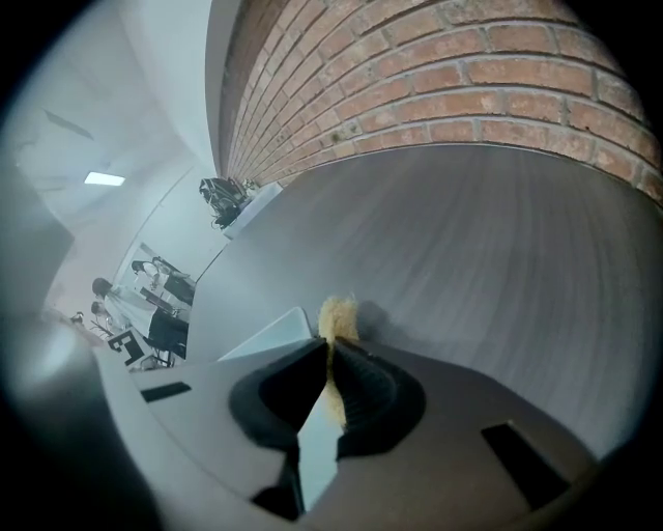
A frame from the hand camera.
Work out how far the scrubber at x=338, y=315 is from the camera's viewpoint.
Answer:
12.2 centimetres
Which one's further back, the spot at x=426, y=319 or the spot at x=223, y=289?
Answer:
the spot at x=223, y=289
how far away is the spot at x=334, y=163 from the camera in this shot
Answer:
55.7 centimetres
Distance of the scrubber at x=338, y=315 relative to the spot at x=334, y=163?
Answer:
61.5 centimetres
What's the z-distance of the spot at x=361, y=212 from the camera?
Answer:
25.8 centimetres
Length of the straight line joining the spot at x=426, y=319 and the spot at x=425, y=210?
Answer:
14.6 centimetres
